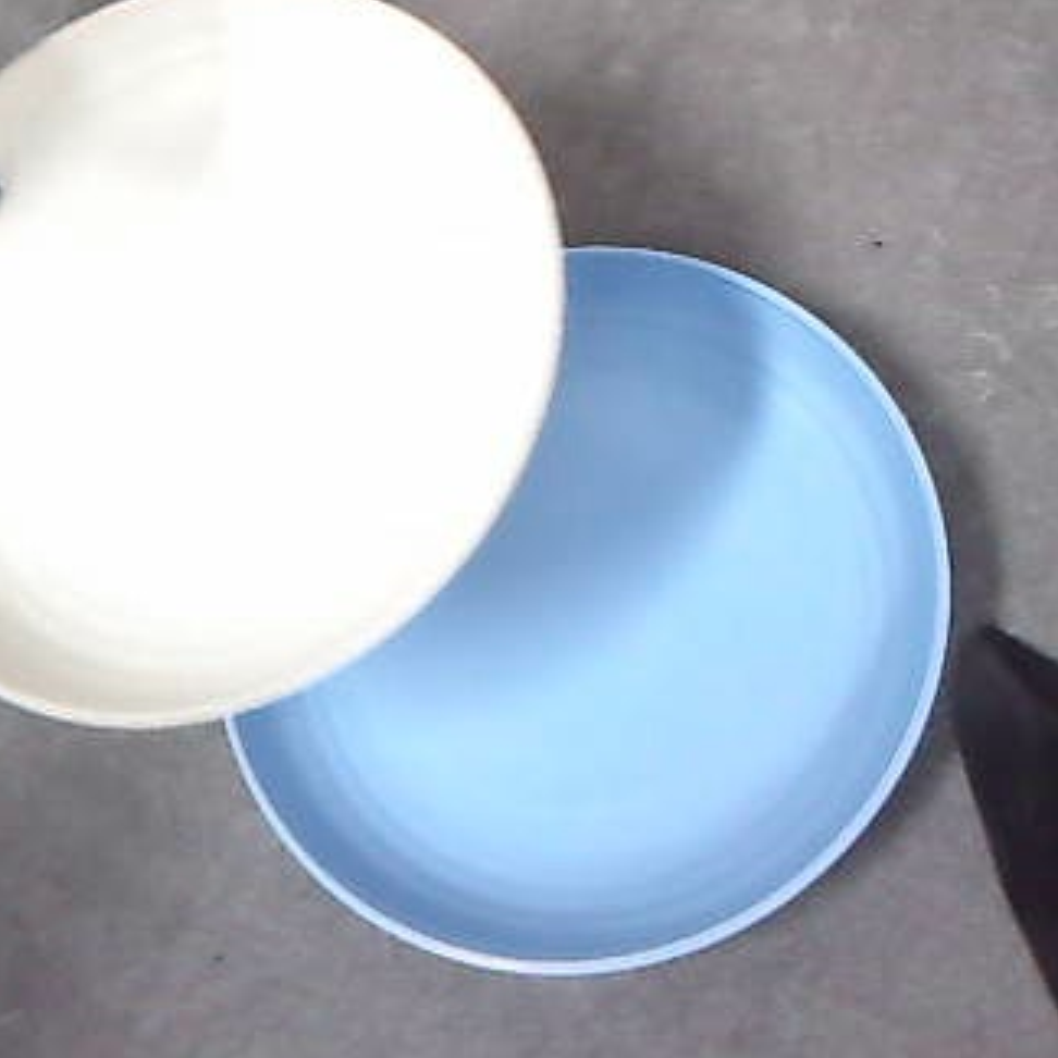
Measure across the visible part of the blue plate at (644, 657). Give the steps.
Physical size ≈ 19.1 cm
Edges: (425, 948), (854, 355)
Size in pixels = √((854 − 425)² + (948 − 355)²) = 732 px
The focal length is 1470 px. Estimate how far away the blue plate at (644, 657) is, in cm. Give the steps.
Distance = focal length × physical size / size in pixels = 1470 × 19.1 / 732 = 38.4 cm
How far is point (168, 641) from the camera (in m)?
0.374
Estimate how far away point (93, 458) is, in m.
0.402
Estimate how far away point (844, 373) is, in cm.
40.2
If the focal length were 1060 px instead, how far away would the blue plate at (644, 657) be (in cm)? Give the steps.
Distance = focal length × physical size / size in pixels = 1060 × 19.1 / 732 = 27.7 cm
